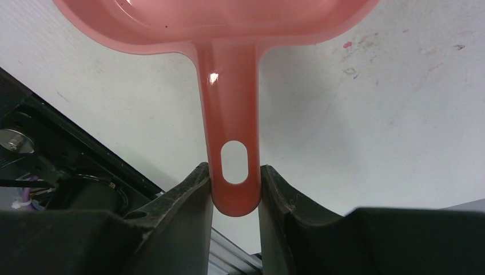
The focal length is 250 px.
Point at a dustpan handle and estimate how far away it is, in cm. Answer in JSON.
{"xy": [226, 63], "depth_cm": 10.9}
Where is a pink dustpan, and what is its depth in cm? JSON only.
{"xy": [182, 26], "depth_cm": 12.7}
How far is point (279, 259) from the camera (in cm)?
8.3
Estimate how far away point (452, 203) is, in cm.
28.9
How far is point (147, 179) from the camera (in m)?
0.265
